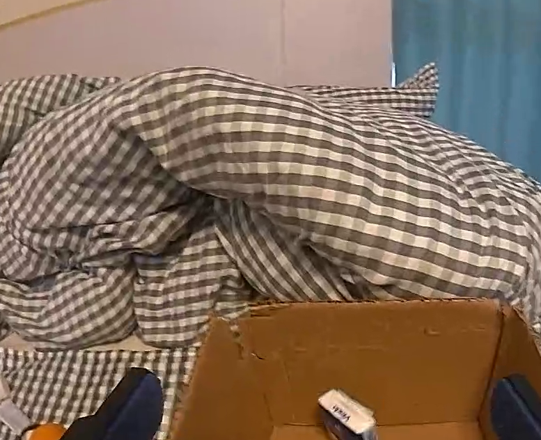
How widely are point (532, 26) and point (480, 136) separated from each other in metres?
0.481

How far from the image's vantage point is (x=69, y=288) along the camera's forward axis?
56.0cm

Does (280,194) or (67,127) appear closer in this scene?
(280,194)

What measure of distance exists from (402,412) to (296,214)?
0.705 feet

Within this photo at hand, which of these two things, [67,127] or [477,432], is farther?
[67,127]

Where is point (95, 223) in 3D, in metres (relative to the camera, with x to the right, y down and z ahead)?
(-0.223, 0.001, 0.515)

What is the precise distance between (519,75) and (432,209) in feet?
4.439

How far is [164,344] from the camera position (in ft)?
1.786

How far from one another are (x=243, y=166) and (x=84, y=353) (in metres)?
0.367

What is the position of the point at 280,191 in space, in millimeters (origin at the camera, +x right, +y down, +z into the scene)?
(8, -24, 363)

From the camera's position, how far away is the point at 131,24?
123.3cm

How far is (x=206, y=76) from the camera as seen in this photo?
1.376 feet

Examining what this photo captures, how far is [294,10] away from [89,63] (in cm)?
68.3

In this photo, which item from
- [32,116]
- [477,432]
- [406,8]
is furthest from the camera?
[406,8]

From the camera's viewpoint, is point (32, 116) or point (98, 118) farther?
point (32, 116)

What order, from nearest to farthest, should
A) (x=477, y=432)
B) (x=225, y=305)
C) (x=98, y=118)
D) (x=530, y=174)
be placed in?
(x=477, y=432), (x=98, y=118), (x=225, y=305), (x=530, y=174)

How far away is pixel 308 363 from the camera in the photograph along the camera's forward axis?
0.363 meters

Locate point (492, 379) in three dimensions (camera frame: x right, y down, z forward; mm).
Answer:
(197, 142, 330)

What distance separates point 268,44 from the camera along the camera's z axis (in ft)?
4.138

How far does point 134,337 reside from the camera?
22.99 inches

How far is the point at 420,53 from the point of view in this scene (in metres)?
1.300

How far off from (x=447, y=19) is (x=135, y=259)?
49.58 inches

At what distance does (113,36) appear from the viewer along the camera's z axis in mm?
1246
